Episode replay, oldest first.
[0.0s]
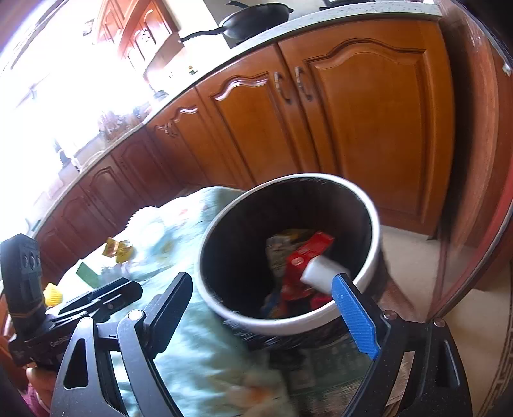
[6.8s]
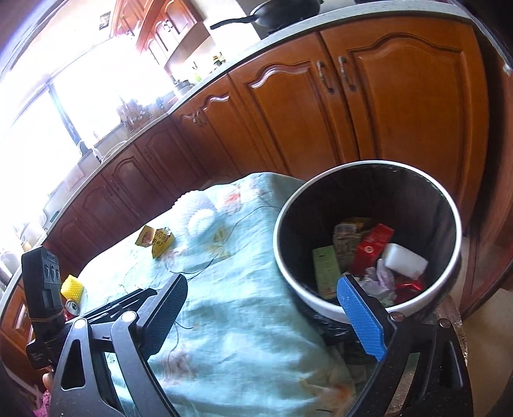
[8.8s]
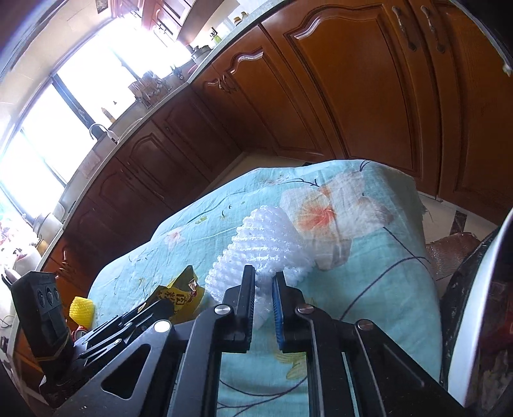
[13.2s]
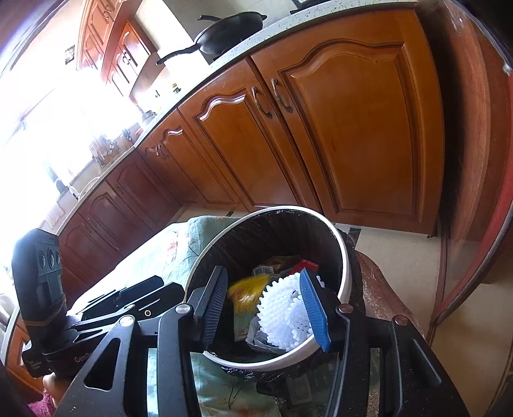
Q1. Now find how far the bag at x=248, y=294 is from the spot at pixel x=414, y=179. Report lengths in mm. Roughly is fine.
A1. 536

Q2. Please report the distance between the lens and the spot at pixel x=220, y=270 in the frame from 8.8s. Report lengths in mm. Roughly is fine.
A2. 154

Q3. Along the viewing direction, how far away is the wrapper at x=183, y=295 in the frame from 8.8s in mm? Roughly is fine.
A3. 179

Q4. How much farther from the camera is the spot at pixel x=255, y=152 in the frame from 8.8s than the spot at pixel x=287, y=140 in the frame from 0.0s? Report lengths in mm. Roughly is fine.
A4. 677

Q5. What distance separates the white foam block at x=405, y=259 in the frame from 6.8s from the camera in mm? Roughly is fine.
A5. 171

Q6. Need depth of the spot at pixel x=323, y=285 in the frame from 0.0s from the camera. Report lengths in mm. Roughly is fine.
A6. 205

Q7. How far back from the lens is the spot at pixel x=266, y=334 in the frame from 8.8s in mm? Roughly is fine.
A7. 132

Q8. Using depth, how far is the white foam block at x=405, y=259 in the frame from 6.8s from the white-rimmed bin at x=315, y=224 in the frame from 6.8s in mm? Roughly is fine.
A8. 131

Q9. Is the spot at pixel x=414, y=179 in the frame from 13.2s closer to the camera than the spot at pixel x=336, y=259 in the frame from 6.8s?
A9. No

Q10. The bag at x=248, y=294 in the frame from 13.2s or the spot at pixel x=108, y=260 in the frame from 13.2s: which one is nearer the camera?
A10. bag at x=248, y=294 in the frame from 13.2s

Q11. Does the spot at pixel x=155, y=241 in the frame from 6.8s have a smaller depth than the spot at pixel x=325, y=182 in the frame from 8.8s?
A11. No

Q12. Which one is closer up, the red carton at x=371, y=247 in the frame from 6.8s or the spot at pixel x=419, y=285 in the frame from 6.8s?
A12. spot at pixel x=419, y=285 in the frame from 6.8s

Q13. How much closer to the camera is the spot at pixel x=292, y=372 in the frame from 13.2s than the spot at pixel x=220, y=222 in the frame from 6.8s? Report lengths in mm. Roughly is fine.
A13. 181

